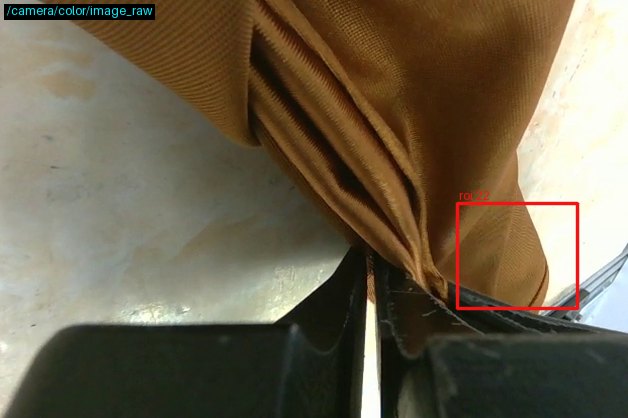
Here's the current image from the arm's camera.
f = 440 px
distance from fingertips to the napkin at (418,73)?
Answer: Approx. 6.3 cm
